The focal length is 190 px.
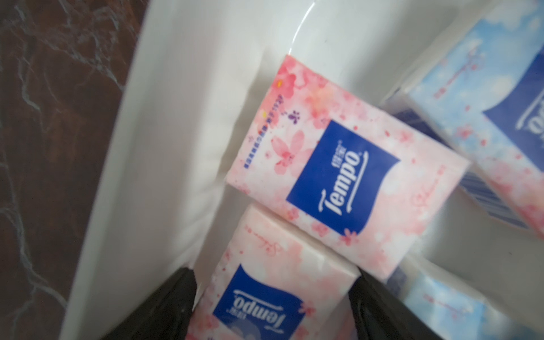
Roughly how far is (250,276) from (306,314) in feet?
0.09

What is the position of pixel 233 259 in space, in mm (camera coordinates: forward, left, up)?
(78, 15, -35)

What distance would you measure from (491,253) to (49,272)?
0.27m

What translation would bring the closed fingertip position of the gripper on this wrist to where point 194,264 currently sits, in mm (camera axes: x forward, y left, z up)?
(23, 47, -5)

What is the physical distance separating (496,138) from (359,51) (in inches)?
2.36

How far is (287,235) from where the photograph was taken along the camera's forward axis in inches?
2.98

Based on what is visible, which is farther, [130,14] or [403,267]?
[130,14]

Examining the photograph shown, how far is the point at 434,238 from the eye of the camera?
97 mm

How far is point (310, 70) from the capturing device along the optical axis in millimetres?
70

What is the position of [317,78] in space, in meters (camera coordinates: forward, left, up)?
(0.070, -0.017, 0.031)

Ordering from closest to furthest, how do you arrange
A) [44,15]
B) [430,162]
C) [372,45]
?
[430,162] → [372,45] → [44,15]

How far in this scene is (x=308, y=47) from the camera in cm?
9.1

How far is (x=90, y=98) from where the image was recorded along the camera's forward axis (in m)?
0.11

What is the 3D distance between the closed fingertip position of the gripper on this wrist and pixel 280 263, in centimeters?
2.4

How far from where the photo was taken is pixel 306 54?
0.09 meters

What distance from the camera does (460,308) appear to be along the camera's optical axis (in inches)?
2.87

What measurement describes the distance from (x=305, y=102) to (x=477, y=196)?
0.09 m

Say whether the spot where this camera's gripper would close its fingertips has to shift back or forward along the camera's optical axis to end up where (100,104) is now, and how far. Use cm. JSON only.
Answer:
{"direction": "forward", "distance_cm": 1.7}

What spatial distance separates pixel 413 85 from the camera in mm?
66

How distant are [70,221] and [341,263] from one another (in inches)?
6.58

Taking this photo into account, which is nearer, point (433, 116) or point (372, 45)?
point (433, 116)

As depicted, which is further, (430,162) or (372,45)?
(372,45)

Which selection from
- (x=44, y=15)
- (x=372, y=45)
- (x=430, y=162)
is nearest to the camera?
(x=430, y=162)

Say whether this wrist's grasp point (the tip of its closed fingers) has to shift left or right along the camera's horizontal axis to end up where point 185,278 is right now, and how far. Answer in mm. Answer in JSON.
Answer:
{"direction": "left", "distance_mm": 38}

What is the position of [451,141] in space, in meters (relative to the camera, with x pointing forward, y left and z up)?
(0.067, -0.064, 0.009)

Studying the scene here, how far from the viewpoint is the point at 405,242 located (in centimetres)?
7.0

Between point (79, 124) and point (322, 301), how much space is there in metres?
0.16
